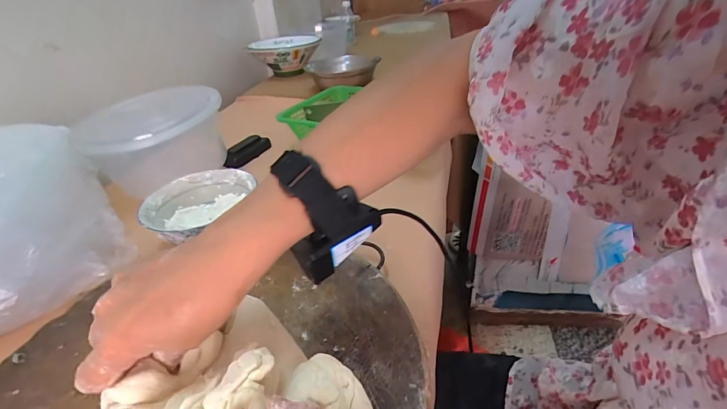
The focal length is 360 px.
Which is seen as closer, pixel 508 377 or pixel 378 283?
pixel 378 283

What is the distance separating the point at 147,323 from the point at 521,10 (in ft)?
0.913

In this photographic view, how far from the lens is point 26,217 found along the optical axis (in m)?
0.382

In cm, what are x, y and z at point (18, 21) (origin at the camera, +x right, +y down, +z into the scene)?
(-55.5, -29.4, 58.4)

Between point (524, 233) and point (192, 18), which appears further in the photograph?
point (192, 18)

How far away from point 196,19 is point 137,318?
1.248 meters

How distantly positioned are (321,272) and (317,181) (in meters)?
0.086

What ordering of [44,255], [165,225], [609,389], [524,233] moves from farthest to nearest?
[524,233], [165,225], [44,255], [609,389]

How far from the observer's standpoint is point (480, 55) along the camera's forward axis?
21.0 cm

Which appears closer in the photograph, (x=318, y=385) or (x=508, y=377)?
(x=318, y=385)

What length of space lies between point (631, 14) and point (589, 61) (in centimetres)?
2.4

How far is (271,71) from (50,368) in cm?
104.3

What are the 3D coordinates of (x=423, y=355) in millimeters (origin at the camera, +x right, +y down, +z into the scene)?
(49, 123, 294)

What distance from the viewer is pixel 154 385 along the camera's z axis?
0.241 meters

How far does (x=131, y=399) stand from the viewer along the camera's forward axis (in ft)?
0.766

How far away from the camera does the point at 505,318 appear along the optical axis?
3.829ft

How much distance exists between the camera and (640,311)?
0.631 ft

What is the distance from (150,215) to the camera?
47.7 cm

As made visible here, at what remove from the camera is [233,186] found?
1.764 ft

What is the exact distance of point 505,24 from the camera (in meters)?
0.203

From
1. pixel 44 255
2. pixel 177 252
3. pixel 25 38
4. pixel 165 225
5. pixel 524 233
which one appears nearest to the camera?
pixel 177 252

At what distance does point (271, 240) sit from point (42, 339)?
0.272m

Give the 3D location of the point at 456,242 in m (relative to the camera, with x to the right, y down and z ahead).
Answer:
(0.397, 0.162, 1.540)
